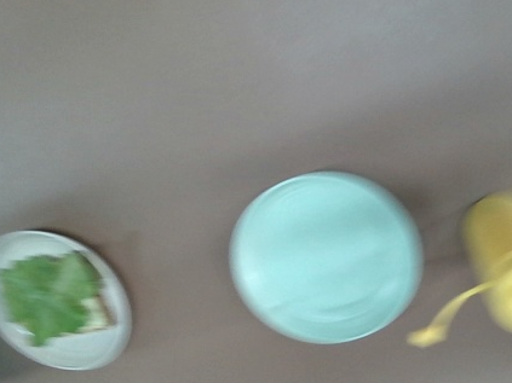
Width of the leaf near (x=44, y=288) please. Around 4.2 in.
